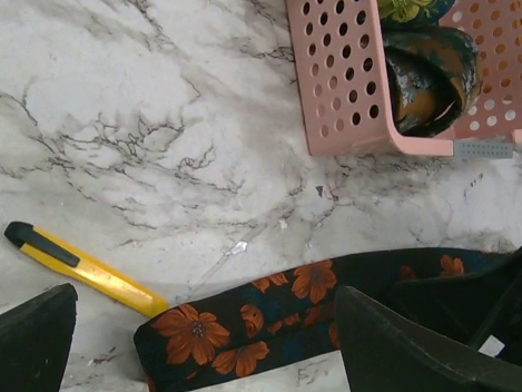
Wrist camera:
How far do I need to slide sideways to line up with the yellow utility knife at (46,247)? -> 8.6 cm to the left, approximately.
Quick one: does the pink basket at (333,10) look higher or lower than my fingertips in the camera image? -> The pink basket at (333,10) is higher in the camera image.
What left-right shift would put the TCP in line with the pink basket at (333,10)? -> Should be 8.0 cm to the right.
